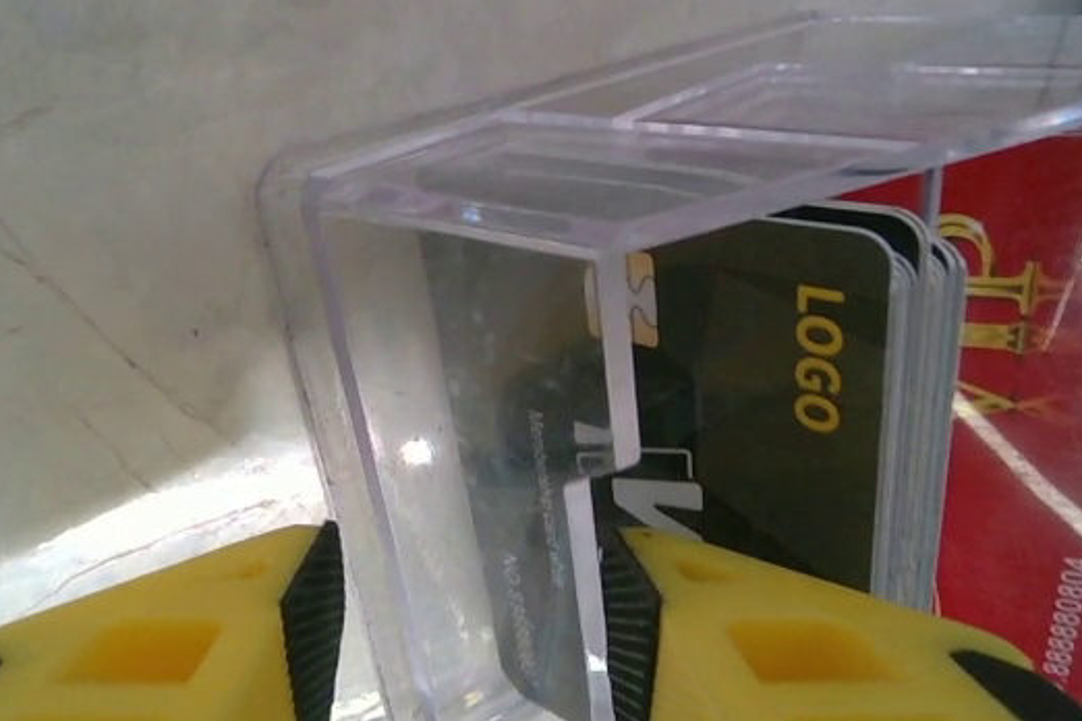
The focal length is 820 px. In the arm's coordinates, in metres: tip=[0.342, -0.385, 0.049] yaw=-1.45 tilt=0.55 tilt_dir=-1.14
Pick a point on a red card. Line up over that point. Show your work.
Red card: pixel (1037, 384)
Where the gripper would land: (368, 459)
Gap right in the picture ≈ 0.053 m
Gap up in the picture ≈ 0.022 m
Picture right, in the arm's axes = (cos(yaw), sin(yaw)) = (cos(-1.45), sin(-1.45)) = (0.121, -0.993)
Picture up, in the arm's axes = (-sin(yaw), cos(yaw)) = (0.993, 0.121)
Move = gap right × picture right + gap up × picture up = 0.053 × (0.121, -0.993) + 0.022 × (0.993, 0.121) = (0.028, -0.050) m
Target = tip + move = (0.342, -0.385) + (0.028, -0.050) = (0.370, -0.435) m
Length of the move = √(0.028² + (-0.050)²) = 0.057 m
Lined up before the move (within 0.02 m)? 0.057 ≥ 0.02, so no
